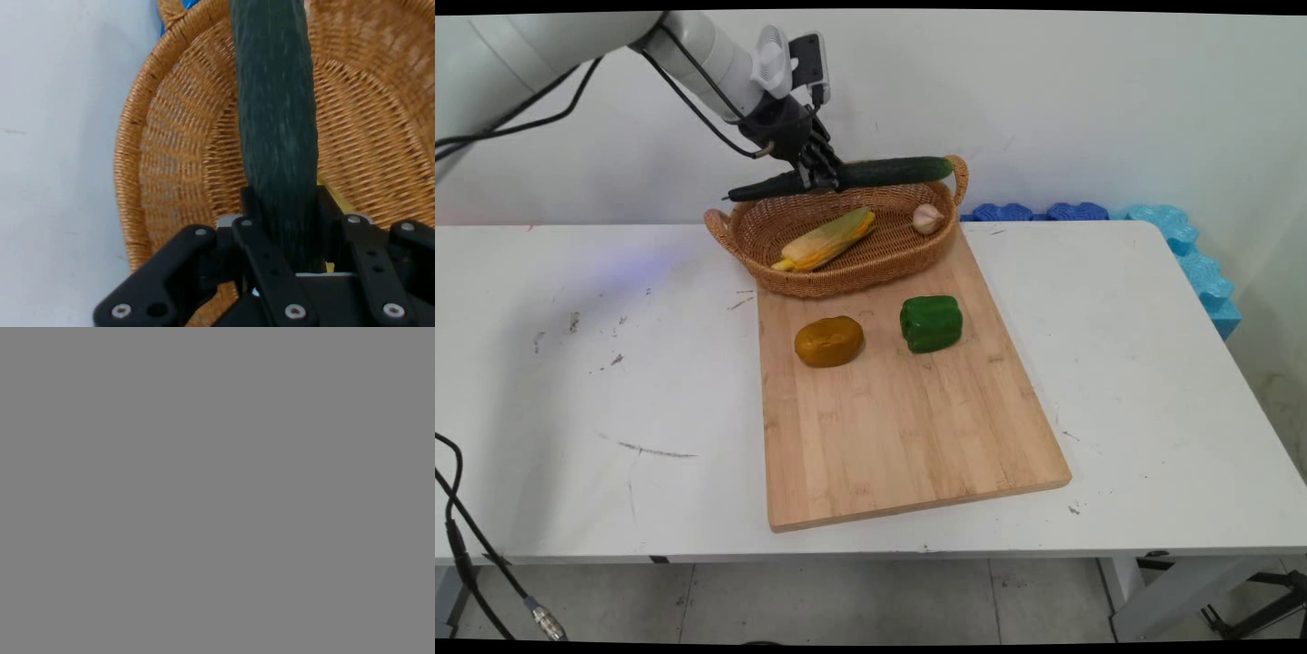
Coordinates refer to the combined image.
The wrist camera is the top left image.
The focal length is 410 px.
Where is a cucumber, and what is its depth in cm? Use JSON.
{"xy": [275, 123], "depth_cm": 17.5}
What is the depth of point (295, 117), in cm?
17.5
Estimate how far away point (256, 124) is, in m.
0.179
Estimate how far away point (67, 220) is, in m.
0.336
